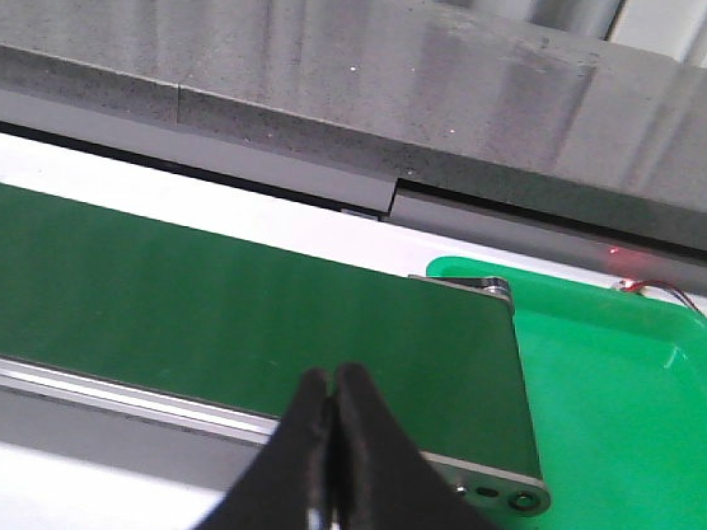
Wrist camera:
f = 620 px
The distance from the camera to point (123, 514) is 34.3 centimeters.
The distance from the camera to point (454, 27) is 95.8 centimeters.
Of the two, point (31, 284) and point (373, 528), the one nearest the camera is point (373, 528).
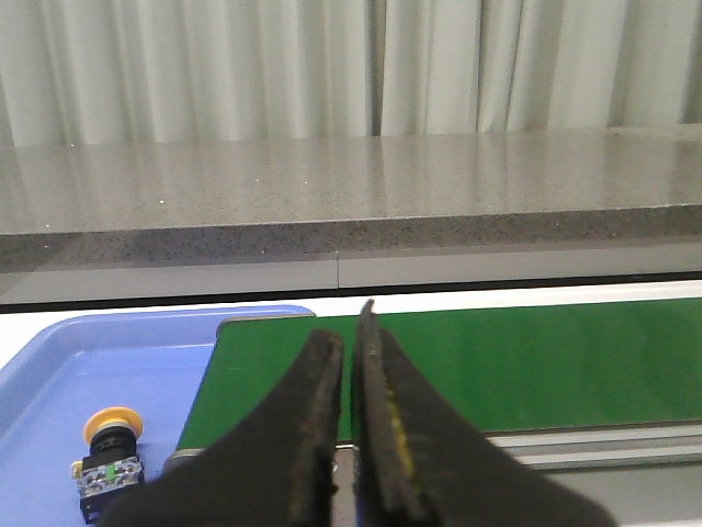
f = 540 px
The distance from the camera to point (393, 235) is 61.2 centimeters.
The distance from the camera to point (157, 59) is 106.9 centimeters.
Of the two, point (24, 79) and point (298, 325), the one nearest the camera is point (298, 325).
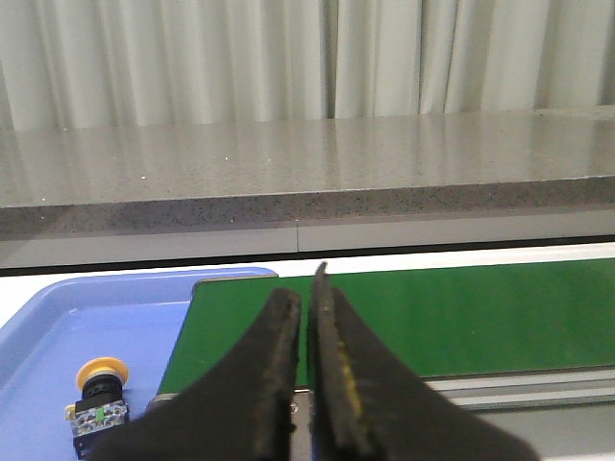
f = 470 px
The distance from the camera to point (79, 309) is 52.2 centimeters.
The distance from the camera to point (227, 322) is 37.8 centimeters.
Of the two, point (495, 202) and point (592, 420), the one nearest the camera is point (592, 420).
